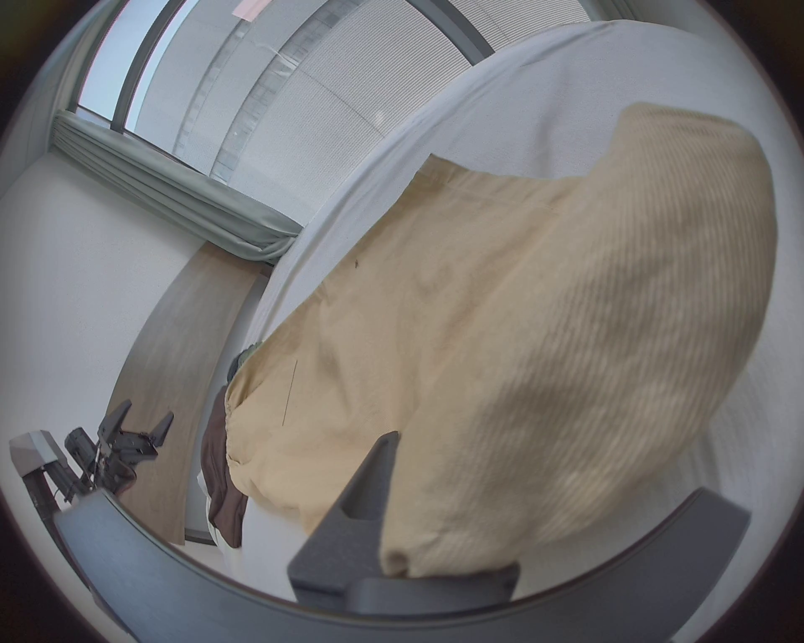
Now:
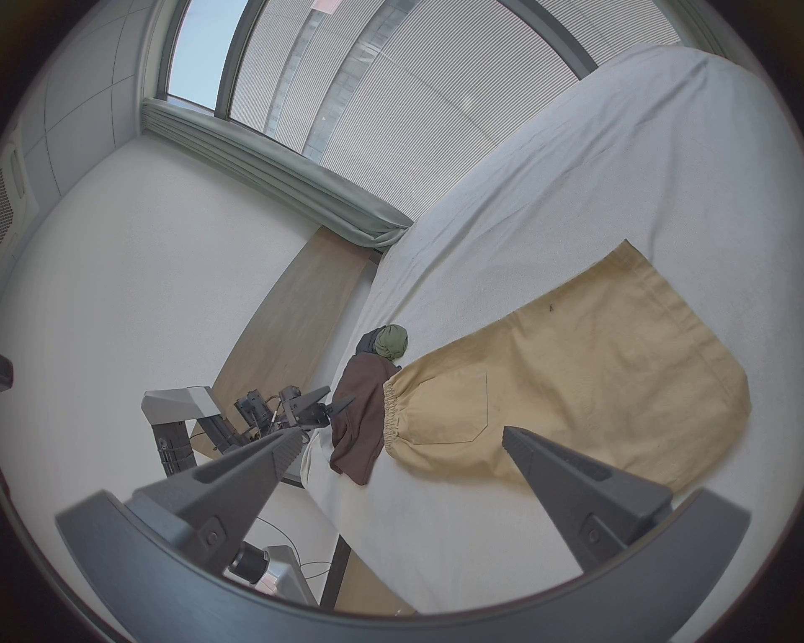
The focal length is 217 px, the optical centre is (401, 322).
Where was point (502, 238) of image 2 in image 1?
[359, 211]
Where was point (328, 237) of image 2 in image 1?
[213, 253]
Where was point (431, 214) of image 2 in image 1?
[317, 214]
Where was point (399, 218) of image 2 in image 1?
[288, 226]
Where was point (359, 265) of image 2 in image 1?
[248, 281]
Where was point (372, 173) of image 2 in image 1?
[258, 179]
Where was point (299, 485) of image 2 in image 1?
[211, 542]
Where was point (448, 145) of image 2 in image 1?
[336, 143]
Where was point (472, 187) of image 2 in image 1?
[353, 178]
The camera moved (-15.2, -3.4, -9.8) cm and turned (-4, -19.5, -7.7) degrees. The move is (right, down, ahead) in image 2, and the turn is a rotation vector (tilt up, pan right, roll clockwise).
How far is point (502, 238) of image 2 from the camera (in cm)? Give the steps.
In image 1: (359, 211)
Lens distortion: too large to triangulate
Estimated depth ≈ 43.9 cm
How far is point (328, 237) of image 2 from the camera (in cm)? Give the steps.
In image 1: (213, 253)
Lens distortion: too large to triangulate
Estimated depth ≈ 131.9 cm
